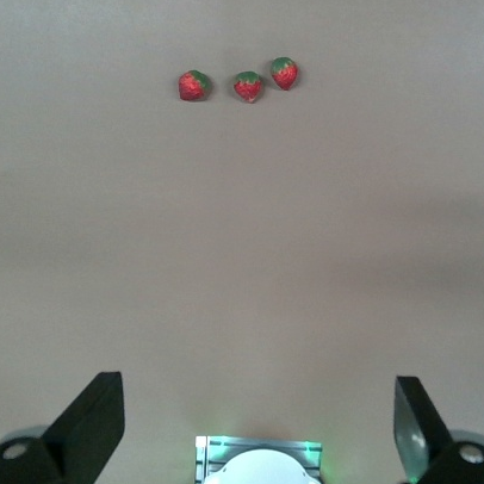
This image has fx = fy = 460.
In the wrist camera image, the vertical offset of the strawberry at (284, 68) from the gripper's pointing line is 7.4in up.
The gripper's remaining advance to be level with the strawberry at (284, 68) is 15.6in.
